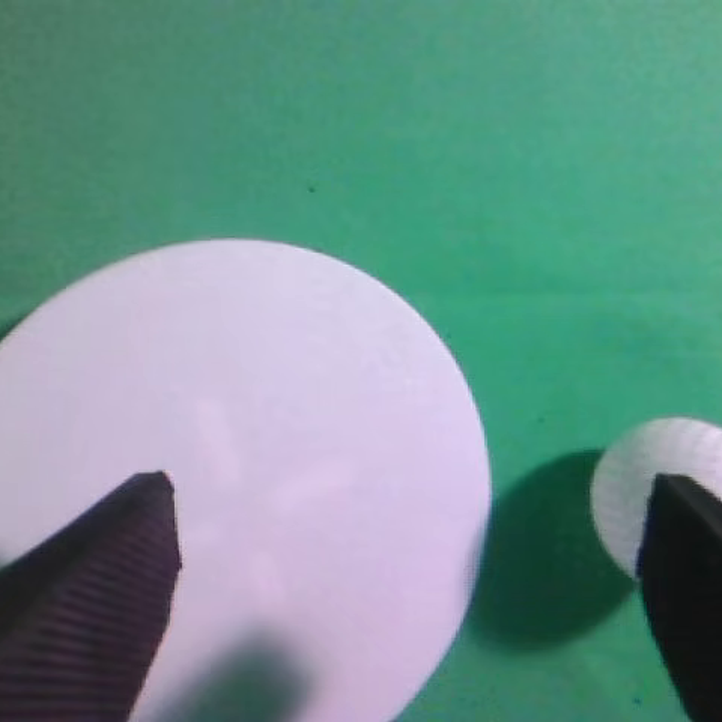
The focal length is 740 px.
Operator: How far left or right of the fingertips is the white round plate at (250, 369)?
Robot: Around 1.5 in to the left.
